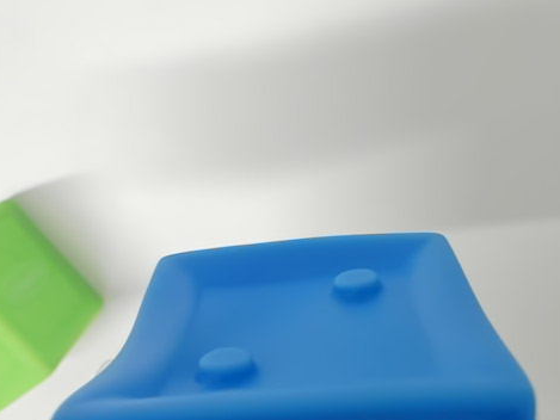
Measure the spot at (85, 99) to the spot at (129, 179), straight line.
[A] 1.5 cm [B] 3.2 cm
B
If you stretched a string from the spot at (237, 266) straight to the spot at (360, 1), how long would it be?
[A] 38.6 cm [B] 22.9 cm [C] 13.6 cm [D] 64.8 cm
C
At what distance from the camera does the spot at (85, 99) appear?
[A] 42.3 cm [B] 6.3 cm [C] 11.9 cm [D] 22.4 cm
D
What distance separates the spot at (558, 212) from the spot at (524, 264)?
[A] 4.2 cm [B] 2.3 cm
B
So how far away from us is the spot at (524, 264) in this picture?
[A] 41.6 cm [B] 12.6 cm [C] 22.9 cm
C
